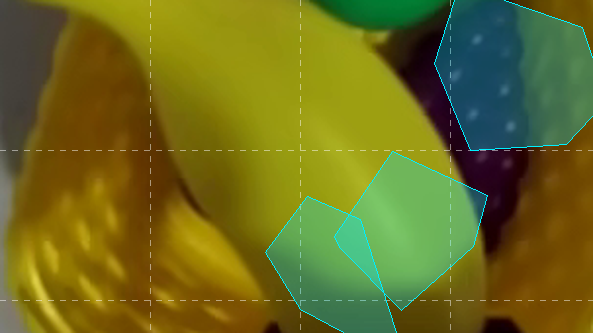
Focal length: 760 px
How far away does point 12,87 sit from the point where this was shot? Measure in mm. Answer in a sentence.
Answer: Measured from the camera, point 12,87 is 332 millimeters away.
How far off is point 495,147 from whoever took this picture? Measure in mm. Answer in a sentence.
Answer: The distance from the camera to point 495,147 comes out to 274 millimeters.
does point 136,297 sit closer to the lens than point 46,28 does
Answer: yes
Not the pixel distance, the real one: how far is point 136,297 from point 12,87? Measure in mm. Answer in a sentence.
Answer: Going straight from point 136,297 to point 12,87 covers 127 millimeters.
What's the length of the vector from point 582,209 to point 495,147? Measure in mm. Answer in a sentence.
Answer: The segment joining point 582,209 and point 495,147 has a length of 40 millimeters.
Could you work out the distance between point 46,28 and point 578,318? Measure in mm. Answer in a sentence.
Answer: From point 46,28 to point 578,318 it is 251 millimeters.
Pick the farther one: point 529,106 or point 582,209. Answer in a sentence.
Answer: Between point 529,106 and point 582,209, the one lying at greater depth is point 529,106.
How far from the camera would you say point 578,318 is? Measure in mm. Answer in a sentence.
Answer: The range from the camera to point 578,318 is 238 millimeters.
